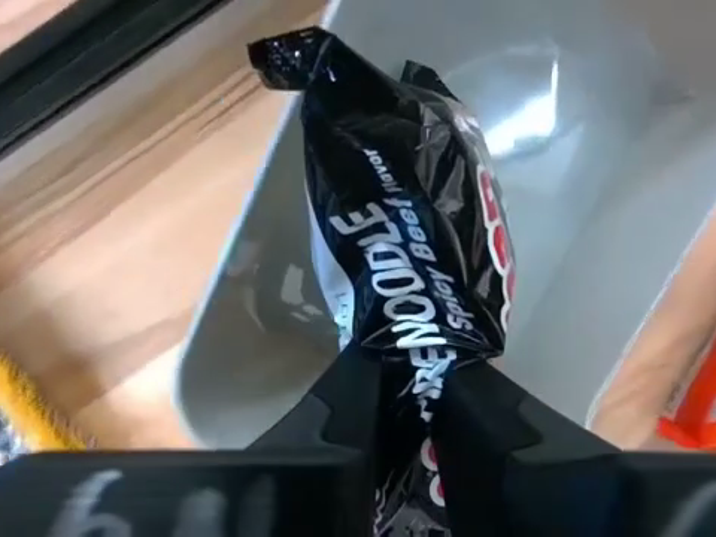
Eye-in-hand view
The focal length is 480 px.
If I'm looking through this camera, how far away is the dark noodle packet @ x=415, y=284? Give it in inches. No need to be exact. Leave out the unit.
4
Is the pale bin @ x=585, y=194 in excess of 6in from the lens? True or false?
True.
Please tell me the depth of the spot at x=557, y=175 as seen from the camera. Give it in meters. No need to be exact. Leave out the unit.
0.20
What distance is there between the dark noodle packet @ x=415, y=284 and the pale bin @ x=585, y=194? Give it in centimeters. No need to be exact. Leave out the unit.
15
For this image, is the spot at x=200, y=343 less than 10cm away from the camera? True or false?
False.
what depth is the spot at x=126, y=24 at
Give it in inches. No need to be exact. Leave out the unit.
6
